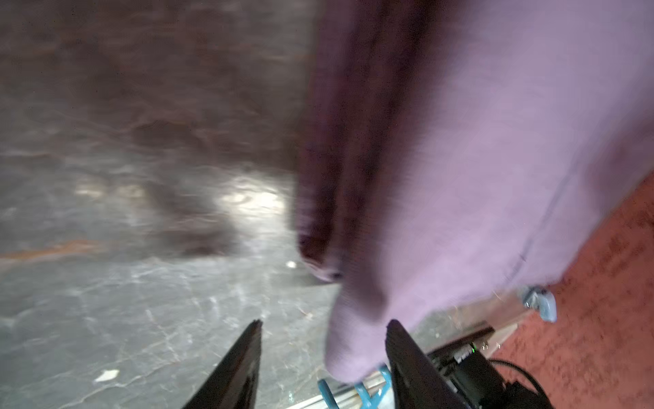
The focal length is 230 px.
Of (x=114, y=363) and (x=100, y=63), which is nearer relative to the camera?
(x=100, y=63)

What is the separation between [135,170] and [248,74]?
48mm

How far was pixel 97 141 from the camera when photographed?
6.9 cm

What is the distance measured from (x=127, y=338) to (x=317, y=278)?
0.318ft

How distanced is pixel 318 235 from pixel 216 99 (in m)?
0.07

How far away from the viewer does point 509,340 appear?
602 millimetres

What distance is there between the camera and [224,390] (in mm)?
63

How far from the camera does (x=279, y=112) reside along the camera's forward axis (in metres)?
0.09

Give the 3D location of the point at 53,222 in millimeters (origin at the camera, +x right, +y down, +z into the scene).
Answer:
(-87, 6, 74)

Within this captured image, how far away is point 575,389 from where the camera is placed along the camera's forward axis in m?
0.50

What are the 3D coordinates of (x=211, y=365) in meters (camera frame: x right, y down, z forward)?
(-0.071, 0.094, 0.143)

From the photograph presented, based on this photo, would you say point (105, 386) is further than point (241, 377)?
Yes

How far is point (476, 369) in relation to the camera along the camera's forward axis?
355mm

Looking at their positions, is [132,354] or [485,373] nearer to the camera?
[132,354]

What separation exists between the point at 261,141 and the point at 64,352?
0.12 metres

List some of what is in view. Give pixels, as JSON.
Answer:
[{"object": "trousers", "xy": [460, 141]}]

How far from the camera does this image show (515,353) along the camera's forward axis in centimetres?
59.1

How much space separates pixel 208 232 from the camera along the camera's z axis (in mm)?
98
